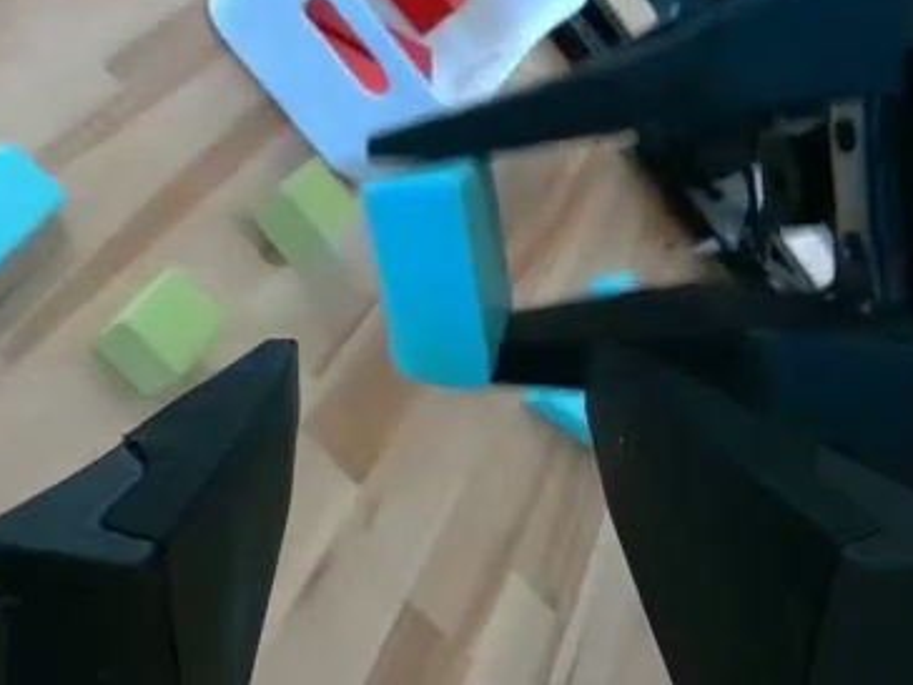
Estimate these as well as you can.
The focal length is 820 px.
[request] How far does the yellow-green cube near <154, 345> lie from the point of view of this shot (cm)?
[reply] It's 27.2 cm away.
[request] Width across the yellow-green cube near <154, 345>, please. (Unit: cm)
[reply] Close to 4.0 cm.
